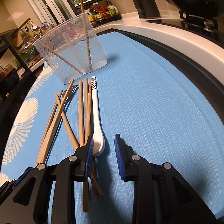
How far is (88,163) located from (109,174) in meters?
0.042

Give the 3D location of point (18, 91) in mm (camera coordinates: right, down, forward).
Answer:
(-689, -160, 546)

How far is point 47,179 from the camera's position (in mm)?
57

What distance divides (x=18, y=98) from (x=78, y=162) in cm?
89.1

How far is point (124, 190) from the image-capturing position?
0.292 ft

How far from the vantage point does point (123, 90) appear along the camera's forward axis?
0.584ft

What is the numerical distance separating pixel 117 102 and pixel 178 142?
0.353 ft

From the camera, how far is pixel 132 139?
0.123 meters

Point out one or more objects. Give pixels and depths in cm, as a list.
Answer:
- white spoon (97, 124): 14.7 cm

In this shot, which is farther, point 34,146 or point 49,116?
point 49,116

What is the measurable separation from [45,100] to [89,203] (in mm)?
285

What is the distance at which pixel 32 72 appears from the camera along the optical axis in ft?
2.397

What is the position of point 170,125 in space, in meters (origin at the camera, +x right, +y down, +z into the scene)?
(0.073, 0.016, 0.115)

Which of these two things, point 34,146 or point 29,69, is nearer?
point 34,146

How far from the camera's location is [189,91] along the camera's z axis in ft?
0.430

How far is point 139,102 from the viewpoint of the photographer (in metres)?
0.152

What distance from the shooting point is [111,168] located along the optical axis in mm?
109

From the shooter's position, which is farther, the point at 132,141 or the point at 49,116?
the point at 49,116
